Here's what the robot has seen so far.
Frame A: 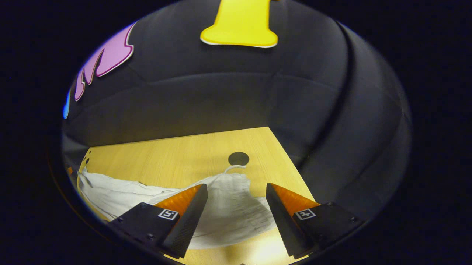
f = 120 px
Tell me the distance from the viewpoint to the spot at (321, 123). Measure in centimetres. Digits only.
39.2
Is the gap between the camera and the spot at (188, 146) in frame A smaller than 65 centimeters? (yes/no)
yes
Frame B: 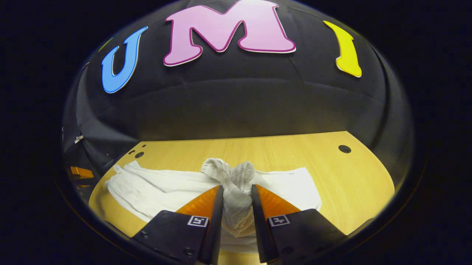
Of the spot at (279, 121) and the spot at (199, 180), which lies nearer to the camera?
spot at (199, 180)
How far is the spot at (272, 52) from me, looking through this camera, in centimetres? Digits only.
23.1
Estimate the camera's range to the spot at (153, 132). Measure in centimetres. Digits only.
44.6
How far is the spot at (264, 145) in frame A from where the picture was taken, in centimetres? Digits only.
35.6
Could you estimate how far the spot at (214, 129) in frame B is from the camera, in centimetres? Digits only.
42.0
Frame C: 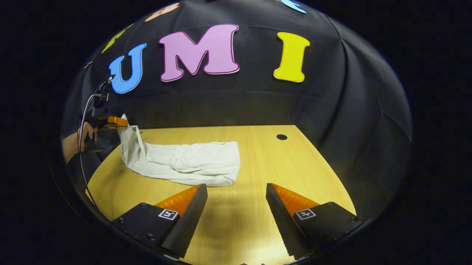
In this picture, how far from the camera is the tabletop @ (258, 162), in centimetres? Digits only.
41.1
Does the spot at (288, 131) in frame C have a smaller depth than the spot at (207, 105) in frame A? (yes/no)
no
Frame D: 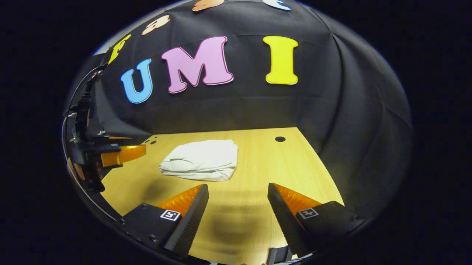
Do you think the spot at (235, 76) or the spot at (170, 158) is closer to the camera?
spot at (170, 158)
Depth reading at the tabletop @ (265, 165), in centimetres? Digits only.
41.2
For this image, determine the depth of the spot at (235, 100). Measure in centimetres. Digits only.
58.7
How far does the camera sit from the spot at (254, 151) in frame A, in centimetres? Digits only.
33.9
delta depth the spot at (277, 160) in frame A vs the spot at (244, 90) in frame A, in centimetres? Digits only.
4.4
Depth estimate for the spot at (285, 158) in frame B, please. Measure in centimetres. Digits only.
32.1
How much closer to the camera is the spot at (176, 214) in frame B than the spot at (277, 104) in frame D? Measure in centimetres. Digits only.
51.2
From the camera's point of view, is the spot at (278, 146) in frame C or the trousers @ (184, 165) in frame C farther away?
spot at (278, 146) in frame C
